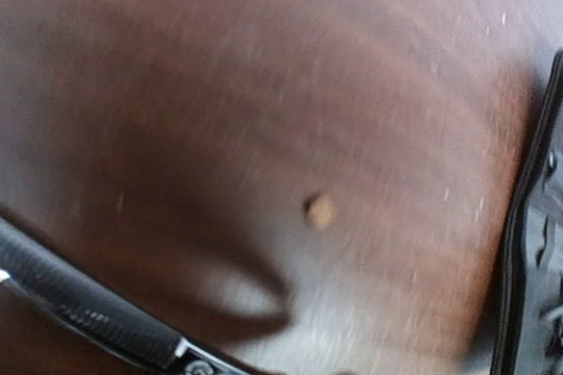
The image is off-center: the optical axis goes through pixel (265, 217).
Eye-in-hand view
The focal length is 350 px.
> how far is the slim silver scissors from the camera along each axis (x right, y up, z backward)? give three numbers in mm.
-48, -20, -78
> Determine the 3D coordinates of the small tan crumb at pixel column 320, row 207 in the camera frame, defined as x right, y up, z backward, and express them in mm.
16, 3, -103
